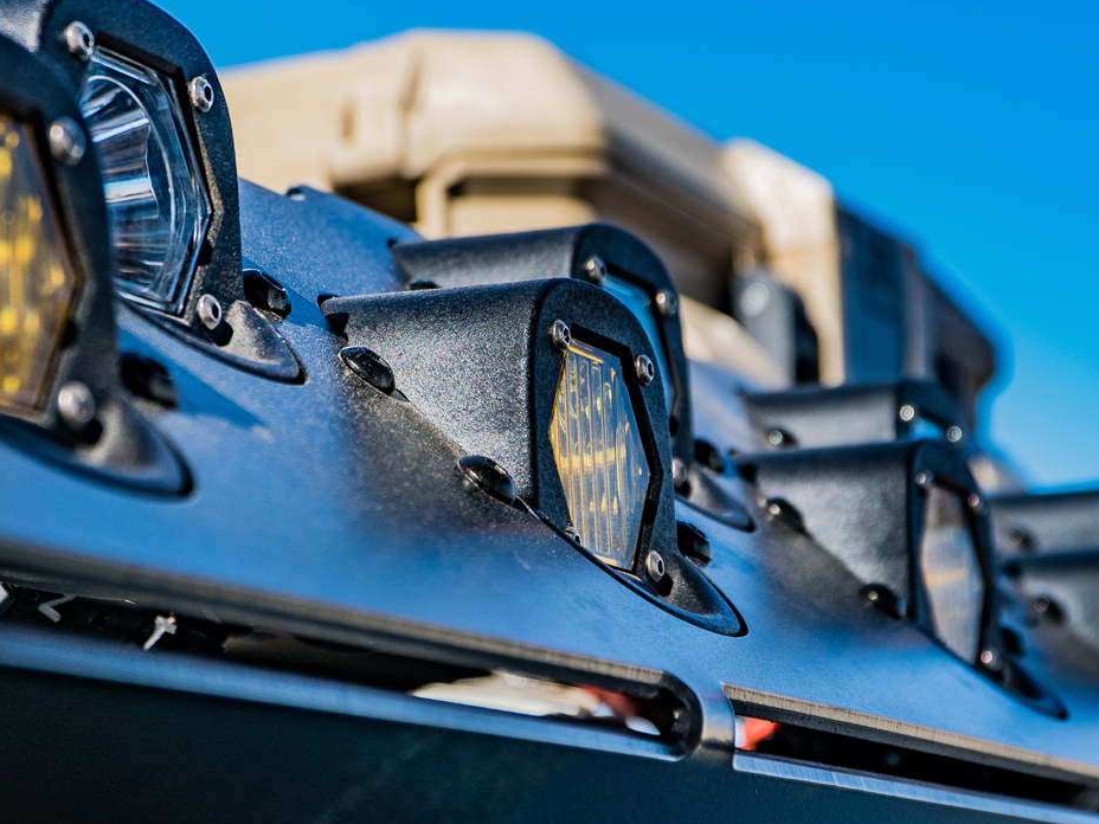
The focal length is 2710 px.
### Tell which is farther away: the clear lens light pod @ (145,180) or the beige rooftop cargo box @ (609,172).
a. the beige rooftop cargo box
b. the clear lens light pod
a

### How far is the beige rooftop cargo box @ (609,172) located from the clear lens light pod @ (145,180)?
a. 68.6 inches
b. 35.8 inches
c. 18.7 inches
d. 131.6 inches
b

